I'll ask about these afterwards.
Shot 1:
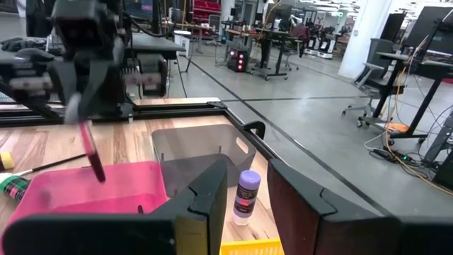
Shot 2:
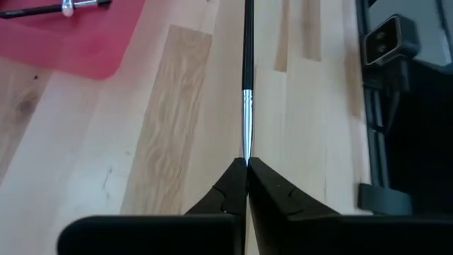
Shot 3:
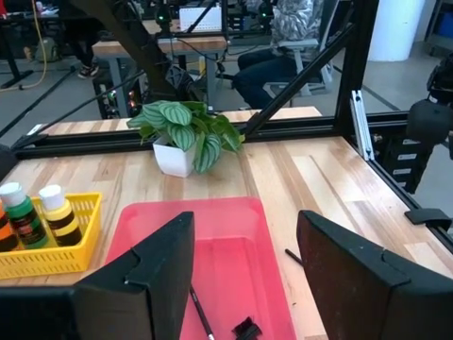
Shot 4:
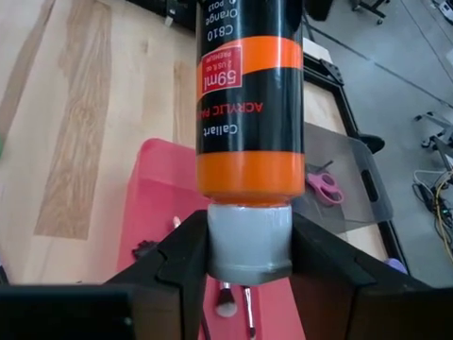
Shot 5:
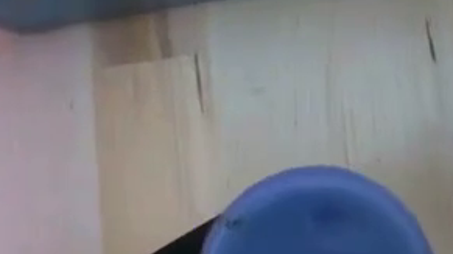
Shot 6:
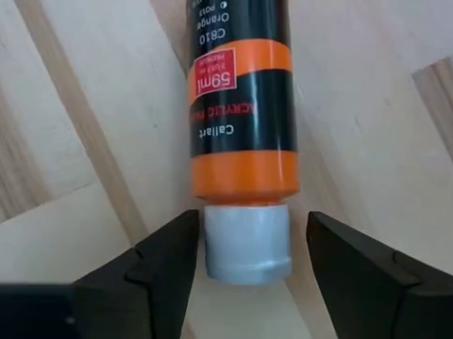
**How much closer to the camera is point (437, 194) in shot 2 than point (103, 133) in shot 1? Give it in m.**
0.3 meters

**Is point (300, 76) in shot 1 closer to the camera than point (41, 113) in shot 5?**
No

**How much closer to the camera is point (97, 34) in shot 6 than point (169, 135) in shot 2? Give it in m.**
0.1 meters

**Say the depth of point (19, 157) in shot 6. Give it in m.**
0.1 meters

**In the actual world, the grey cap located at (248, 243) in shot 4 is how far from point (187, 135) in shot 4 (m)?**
0.4 meters

